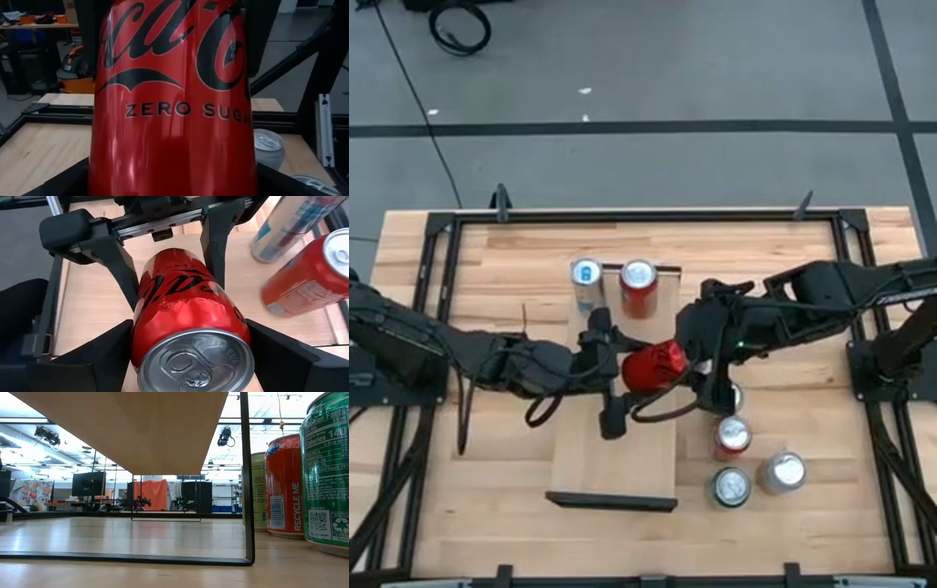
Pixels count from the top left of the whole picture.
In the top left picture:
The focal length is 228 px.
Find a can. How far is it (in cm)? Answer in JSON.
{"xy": [172, 140], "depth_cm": 6.9}
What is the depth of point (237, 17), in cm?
8.3
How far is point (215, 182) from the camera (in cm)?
6.8
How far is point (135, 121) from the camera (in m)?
0.073
